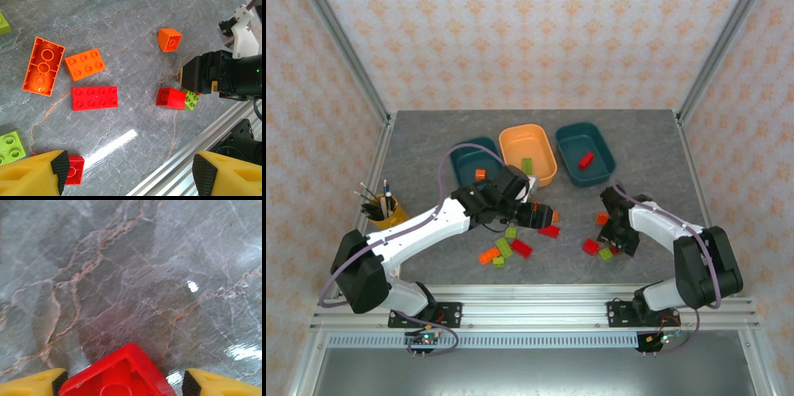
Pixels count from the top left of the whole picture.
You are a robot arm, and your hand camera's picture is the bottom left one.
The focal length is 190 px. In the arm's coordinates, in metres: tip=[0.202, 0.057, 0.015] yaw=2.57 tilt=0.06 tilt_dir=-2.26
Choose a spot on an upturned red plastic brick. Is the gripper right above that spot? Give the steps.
Upturned red plastic brick: at (123, 395)
Where the gripper would land: (125, 377)
Gap right in the picture ≈ -0.001 m
Gap up in the picture ≈ 0.005 m, ignoring height (the point only appears below the landing spot because of the viewpoint)
Picture right, in the arm's axes = (cos(yaw), sin(yaw)) = (cos(2.57), sin(2.57)) = (-0.841, 0.541)
Picture up, in the arm's axes = (-sin(yaw), cos(yaw)) = (-0.541, -0.841)
Move = gap right * picture right + gap up * picture up = -0.001 * (-0.841, 0.541) + 0.005 * (-0.541, -0.841) = (-0.002, -0.005) m
Target = tip + move = (0.202, 0.057) + (-0.002, -0.005) = (0.200, 0.052) m
Distance to move = sqrt((-0.002)^2 + (-0.005)^2) = 0.005 m
Lined up (within 0.02 m)? 0.005 < 0.02, so yes
